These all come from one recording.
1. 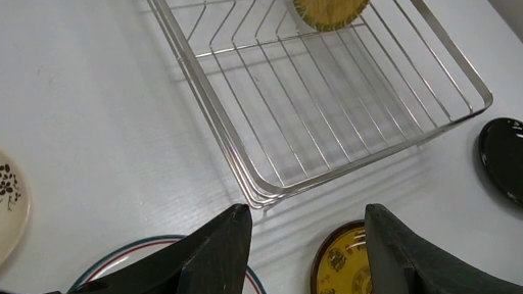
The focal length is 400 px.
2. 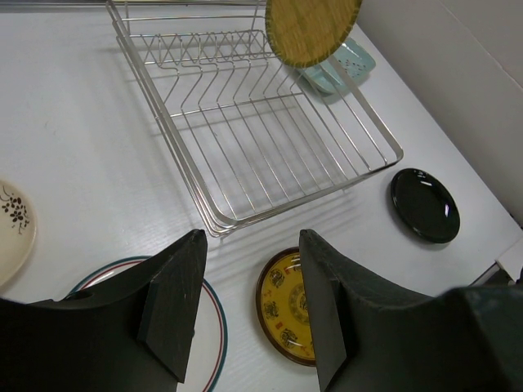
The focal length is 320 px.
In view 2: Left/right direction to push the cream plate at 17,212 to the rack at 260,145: right.
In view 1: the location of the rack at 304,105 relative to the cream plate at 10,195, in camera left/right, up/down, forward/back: 25.0 centimetres right, 10.2 centimetres up and 15.7 centimetres forward
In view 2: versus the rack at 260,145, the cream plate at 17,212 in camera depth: closer
